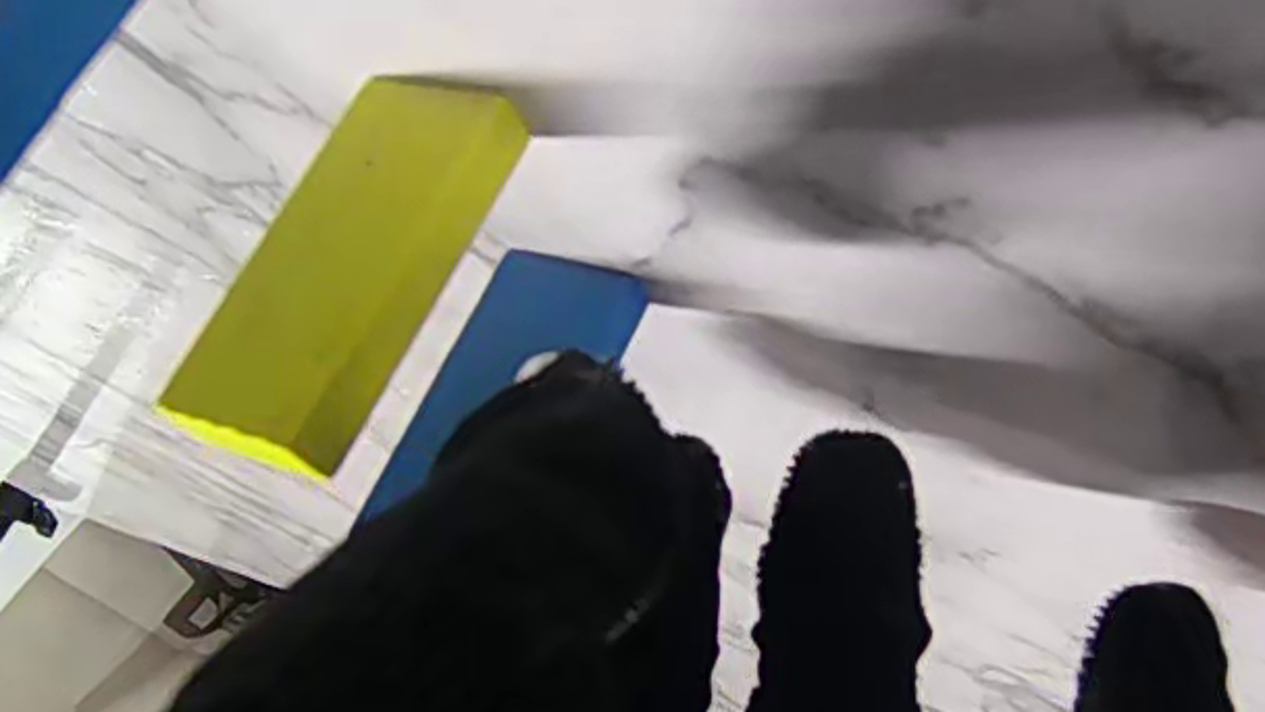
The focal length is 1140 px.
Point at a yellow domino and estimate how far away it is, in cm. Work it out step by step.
Location: (302, 344)
Edges: (236, 451), (465, 91)
Size in the image = √((465 - 236)² + (451 - 91)²) = 427 px
Physical size ≈ 4.4 cm
Distance from the camera = focal length · physical size / size in the image = 1140 · 4.4 / 427 = 11.7 cm
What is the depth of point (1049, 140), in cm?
9.3
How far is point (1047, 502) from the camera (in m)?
0.158
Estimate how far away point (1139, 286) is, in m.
0.106
